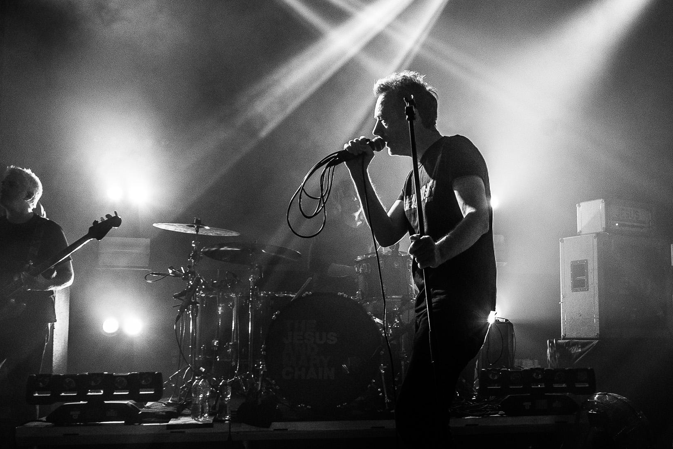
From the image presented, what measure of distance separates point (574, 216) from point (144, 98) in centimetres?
520

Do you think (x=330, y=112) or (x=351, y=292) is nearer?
(x=351, y=292)

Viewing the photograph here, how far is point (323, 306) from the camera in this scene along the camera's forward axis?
513 cm

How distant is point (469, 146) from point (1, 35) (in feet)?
22.7

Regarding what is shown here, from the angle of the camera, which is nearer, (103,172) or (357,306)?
(357,306)

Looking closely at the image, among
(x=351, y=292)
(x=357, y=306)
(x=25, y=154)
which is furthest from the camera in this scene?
(x=25, y=154)

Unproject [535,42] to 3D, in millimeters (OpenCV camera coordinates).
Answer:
(2513, -2290, 9032)

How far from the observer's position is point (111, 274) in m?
7.75

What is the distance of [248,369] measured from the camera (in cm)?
566

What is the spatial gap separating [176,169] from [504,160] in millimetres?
3886

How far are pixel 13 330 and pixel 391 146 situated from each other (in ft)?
11.7

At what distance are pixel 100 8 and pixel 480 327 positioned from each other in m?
7.14

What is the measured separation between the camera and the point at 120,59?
8562 millimetres

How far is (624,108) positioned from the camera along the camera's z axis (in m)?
8.81

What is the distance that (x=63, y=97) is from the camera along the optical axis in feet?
27.5

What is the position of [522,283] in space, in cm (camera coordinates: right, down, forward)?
(222, 71, 846)

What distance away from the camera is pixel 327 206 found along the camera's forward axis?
7561 mm

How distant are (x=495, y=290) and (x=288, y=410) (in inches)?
107

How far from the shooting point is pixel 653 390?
21.6 ft

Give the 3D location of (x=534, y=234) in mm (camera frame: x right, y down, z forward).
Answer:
(2435, 122, 8744)

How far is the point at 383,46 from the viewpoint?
8.94 metres

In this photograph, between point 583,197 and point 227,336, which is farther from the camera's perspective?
point 583,197

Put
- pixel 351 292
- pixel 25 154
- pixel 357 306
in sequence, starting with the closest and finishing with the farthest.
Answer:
pixel 357 306, pixel 351 292, pixel 25 154
